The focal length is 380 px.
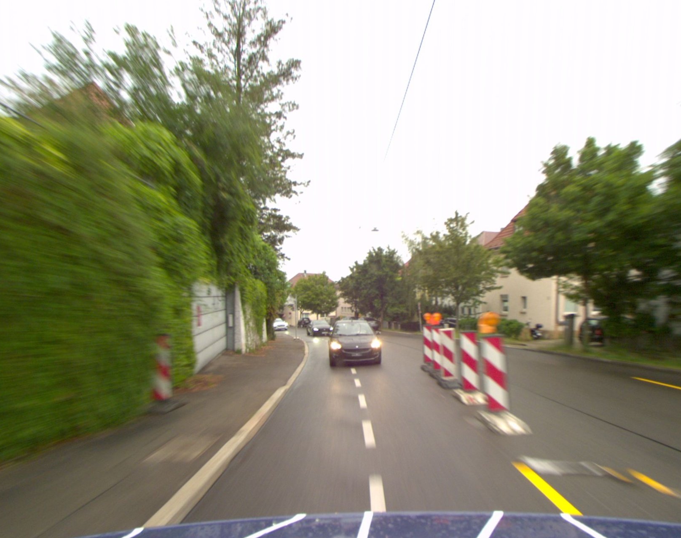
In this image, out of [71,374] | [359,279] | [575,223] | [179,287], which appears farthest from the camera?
[359,279]

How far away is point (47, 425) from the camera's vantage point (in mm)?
4180

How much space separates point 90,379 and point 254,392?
4052 millimetres

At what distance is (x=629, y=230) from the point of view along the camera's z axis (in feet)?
36.8

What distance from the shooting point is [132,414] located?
5244mm

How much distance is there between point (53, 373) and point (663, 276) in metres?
17.8

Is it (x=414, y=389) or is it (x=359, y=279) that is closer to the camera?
(x=414, y=389)

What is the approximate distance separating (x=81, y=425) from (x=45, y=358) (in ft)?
3.00

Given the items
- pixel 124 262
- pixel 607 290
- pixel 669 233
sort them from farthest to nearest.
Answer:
pixel 607 290 → pixel 669 233 → pixel 124 262

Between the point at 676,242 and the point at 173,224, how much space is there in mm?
14114

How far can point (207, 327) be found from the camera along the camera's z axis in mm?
11123

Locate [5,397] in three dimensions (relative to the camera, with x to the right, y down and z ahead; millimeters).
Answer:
(-3246, 1272, 3875)

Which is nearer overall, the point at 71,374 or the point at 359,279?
the point at 71,374

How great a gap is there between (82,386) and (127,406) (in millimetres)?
758

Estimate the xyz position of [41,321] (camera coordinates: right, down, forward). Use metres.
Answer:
(-3.08, 0.57, 4.19)

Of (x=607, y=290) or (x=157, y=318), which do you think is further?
(x=607, y=290)

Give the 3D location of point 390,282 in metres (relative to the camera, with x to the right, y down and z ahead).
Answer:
(5.54, 1.59, 41.59)

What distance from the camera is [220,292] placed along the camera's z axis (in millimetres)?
12690

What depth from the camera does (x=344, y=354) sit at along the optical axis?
1146cm

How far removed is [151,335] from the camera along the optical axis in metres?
5.91

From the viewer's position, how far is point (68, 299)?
447cm

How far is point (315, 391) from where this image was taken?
27.9ft

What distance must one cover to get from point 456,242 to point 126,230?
22.3 metres
